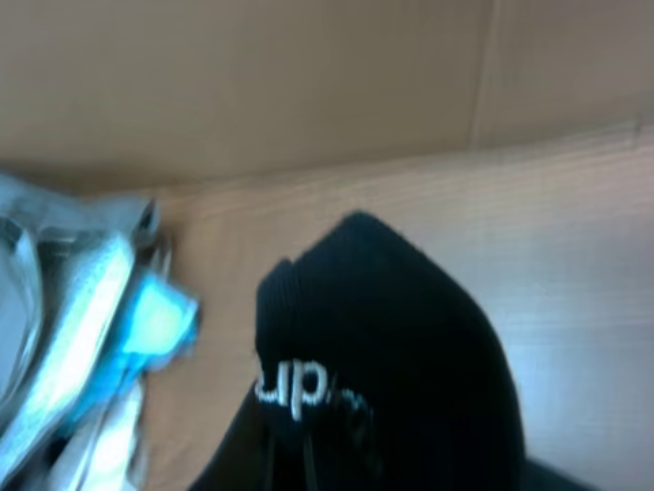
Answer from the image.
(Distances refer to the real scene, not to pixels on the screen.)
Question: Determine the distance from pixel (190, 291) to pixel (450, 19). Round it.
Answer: 0.31 metres

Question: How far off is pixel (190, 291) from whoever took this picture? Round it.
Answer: 0.42 metres

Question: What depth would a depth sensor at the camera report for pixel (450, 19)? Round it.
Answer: 0.28 metres

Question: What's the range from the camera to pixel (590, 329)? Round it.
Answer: 0.34 metres

